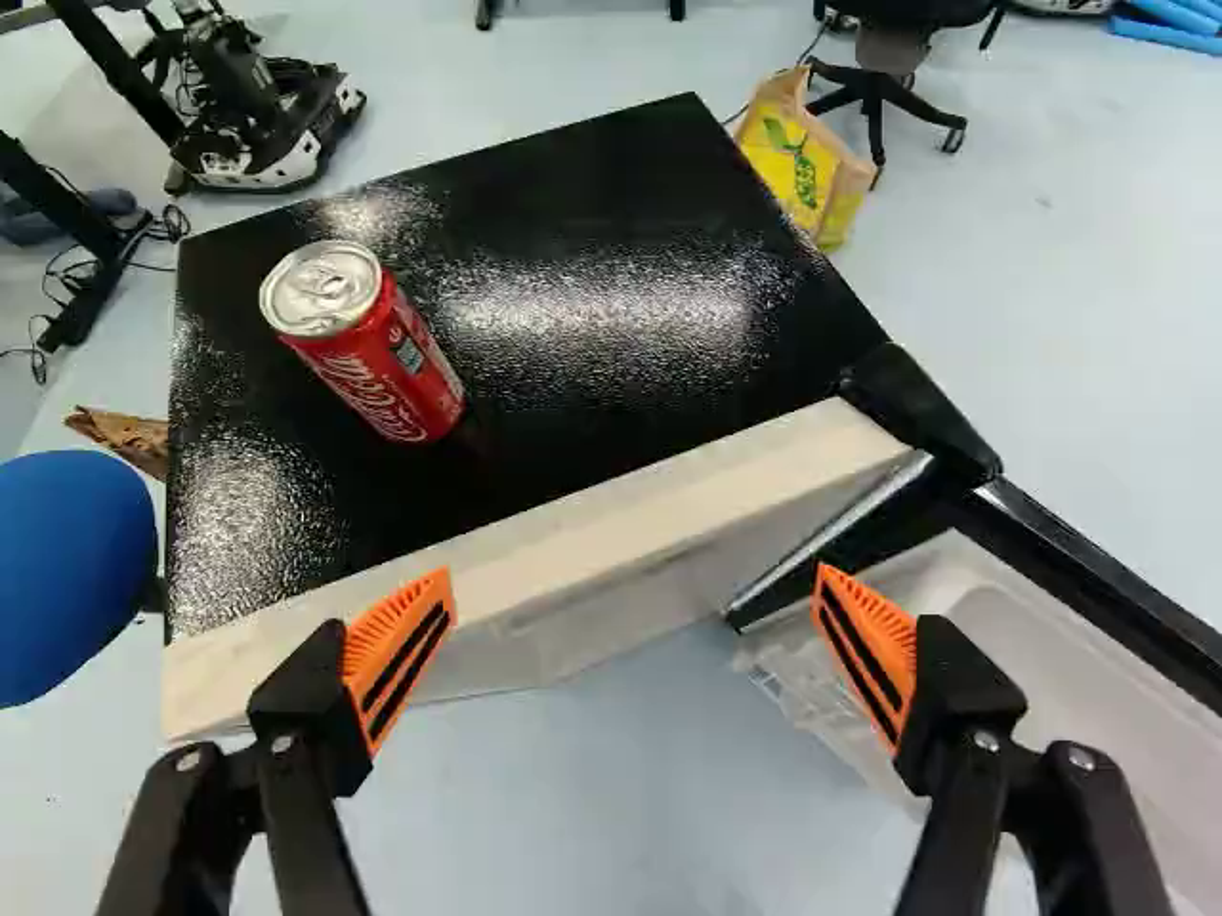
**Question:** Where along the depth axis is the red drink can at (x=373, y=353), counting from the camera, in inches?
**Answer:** 8.5 inches

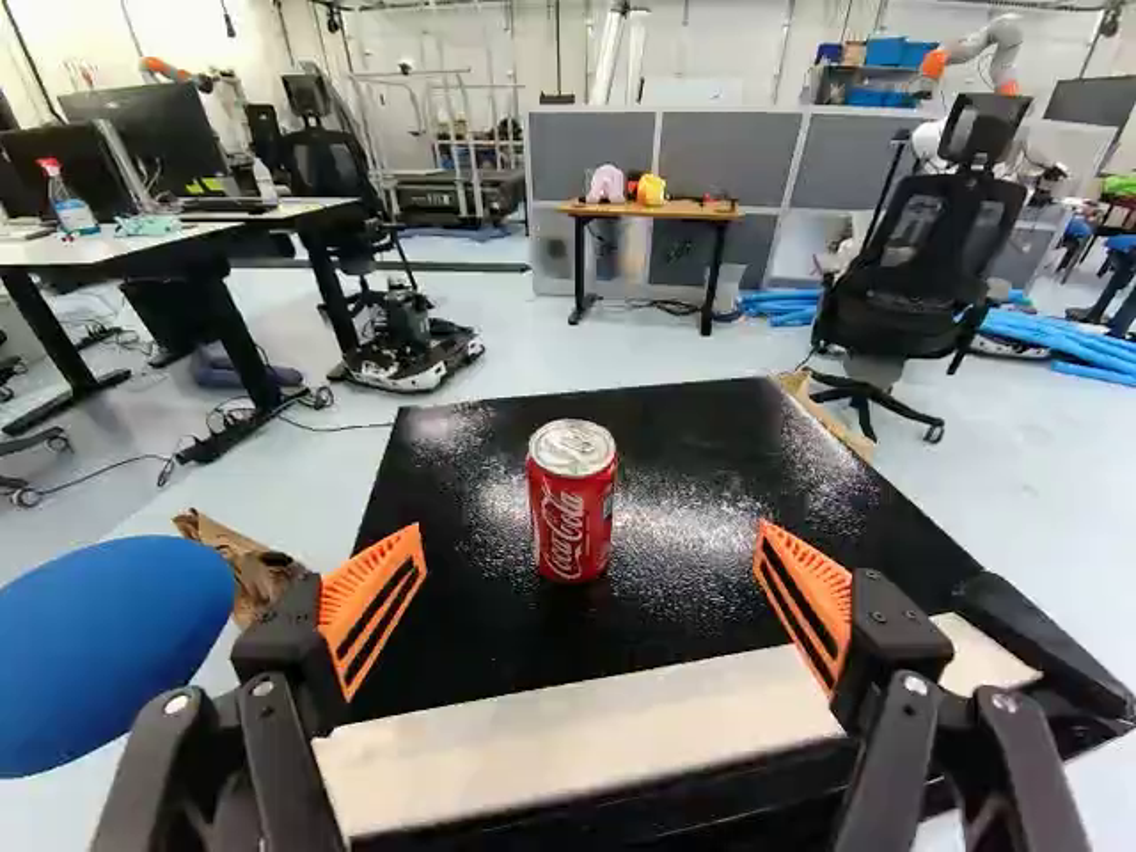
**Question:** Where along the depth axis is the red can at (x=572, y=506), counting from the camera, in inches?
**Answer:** 10.1 inches

